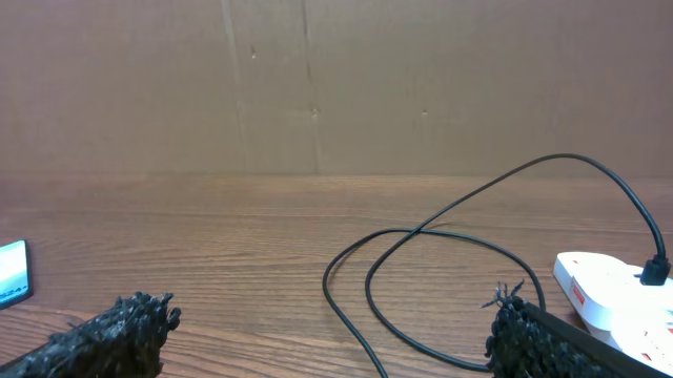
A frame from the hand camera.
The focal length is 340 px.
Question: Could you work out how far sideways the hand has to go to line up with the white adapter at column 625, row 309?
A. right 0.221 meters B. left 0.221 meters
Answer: A. right 0.221 meters

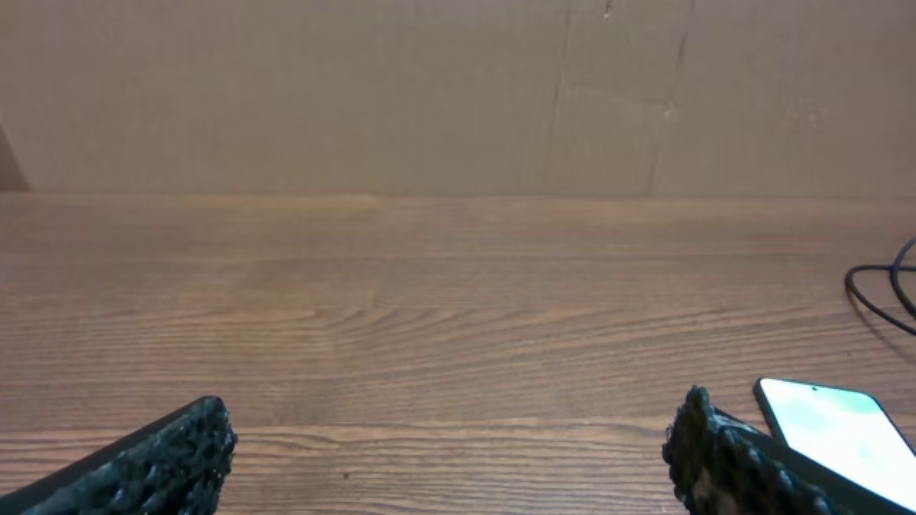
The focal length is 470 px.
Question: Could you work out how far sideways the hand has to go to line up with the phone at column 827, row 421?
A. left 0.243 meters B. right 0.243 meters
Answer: B. right 0.243 meters

